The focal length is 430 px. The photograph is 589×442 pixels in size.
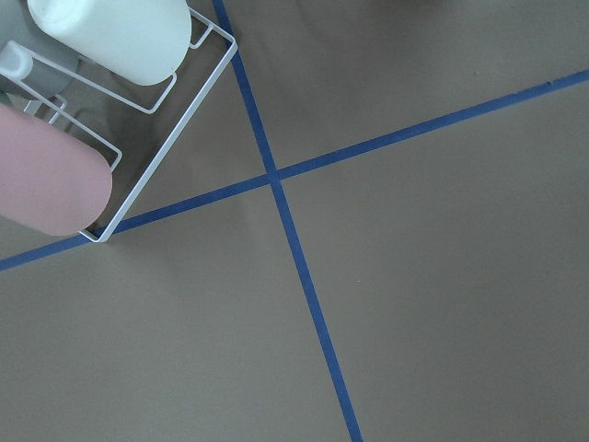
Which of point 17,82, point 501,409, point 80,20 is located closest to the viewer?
point 80,20

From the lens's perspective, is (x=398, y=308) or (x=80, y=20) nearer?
(x=80, y=20)

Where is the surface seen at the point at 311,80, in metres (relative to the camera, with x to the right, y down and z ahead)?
(0.015, -0.132, 0.396)

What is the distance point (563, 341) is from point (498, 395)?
0.076 m

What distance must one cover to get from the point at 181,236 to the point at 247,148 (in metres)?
0.101

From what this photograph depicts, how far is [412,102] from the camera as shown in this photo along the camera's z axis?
0.392m

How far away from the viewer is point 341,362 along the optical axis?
38.7cm

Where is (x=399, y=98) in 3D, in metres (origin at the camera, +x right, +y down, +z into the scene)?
(0.096, -0.114, 0.392)

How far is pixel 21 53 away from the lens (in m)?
0.254

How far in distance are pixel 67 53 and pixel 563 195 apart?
1.395 feet

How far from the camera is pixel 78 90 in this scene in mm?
403

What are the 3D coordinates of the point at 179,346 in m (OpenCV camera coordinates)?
(-0.106, 0.113, 0.394)

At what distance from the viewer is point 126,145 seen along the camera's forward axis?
0.400 m

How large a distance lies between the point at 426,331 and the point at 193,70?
1.052 feet

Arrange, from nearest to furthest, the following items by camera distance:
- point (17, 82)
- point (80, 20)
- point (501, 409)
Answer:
point (80, 20), point (17, 82), point (501, 409)

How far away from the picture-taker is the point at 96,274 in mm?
399

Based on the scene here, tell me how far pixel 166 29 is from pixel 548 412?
44.1 cm

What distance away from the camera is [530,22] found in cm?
38.9

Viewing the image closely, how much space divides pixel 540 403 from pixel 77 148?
1.442 feet

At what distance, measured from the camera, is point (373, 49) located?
395 millimetres

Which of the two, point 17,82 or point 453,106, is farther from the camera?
point 453,106

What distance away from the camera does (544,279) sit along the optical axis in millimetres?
382
